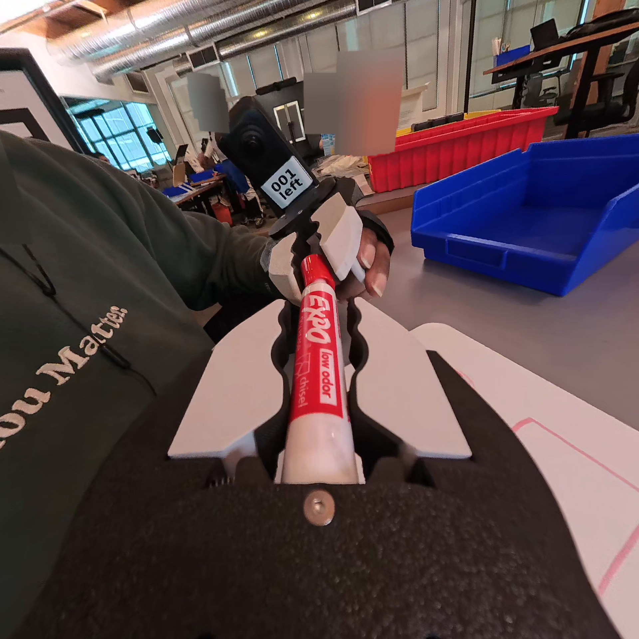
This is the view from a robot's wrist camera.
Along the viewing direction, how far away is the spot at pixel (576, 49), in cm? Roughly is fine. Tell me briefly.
213 centimetres.
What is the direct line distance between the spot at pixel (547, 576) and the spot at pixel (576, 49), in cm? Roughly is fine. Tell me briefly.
approx 362 centimetres
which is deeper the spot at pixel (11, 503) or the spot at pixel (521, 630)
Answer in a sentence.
The spot at pixel (11, 503) is farther.
